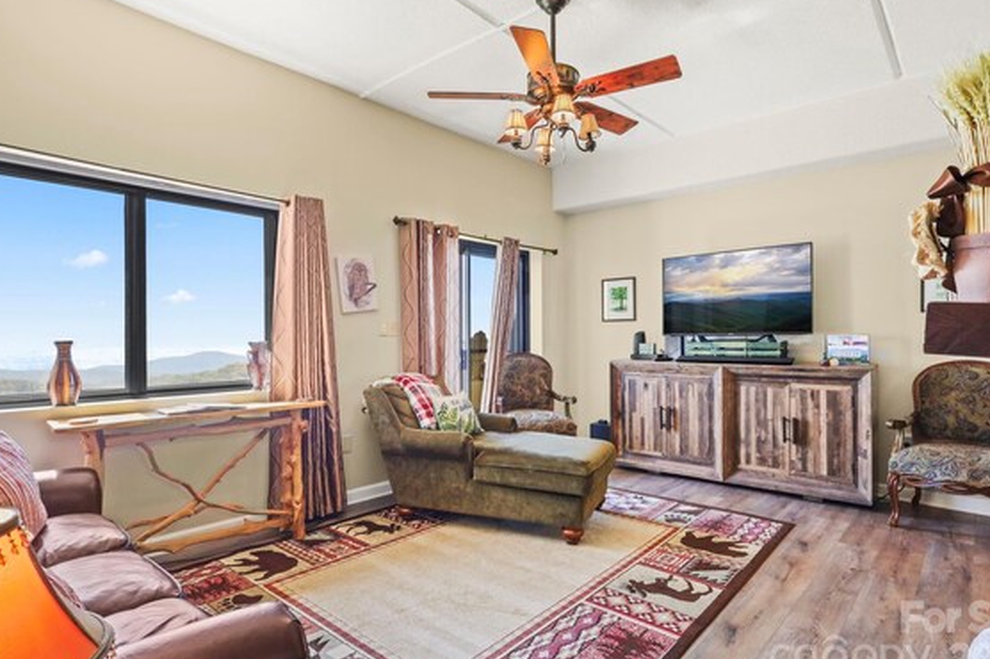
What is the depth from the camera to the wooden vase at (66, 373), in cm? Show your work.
Edge pixels: (64, 339), (64, 407)
True size parallel to the image plane ≈ 33.5 cm
Size in the image = 407 − 339 = 68 px
Focal length ≈ 550 px
Depth = focal length × true size / size in the image = 550 × 33.5 / 68 = 271.0 cm
